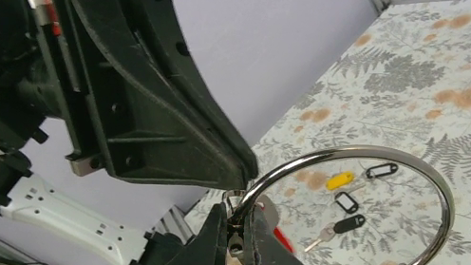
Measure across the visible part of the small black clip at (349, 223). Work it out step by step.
True size ~ 4.6 cm
Opposite edges: (333, 229), (364, 219)
Size in pixels = sqrt((364 - 333)**2 + (229 - 219)**2) = 33 px
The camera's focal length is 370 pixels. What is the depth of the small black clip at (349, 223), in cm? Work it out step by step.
Depth = focal length * true size / size in pixels = 370 * 4.6 / 33 = 51.6 cm
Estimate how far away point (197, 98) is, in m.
0.18
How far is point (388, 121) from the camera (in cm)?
62.6
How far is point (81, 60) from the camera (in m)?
0.18
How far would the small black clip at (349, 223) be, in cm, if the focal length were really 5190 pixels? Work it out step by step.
Depth = focal length * true size / size in pixels = 5190 * 4.6 / 33 = 723.5 cm
